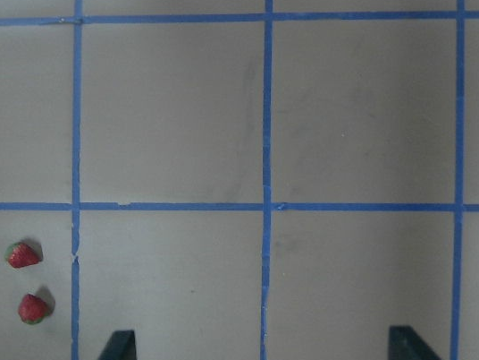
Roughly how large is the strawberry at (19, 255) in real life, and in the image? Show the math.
Physical size ≈ 3.3 cm
Edge pixels: (10, 246), (29, 265)
Size in pixels = √((29 − 10)² + (265 − 246)²) = 27 px
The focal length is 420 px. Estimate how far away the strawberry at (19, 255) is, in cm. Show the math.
Depth = focal length × physical size ÷ size in pixels = 420 × 3.3 ÷ 27 = 51.3 cm
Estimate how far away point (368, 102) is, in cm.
51.1
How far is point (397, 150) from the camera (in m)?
0.51
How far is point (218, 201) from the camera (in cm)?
52.2
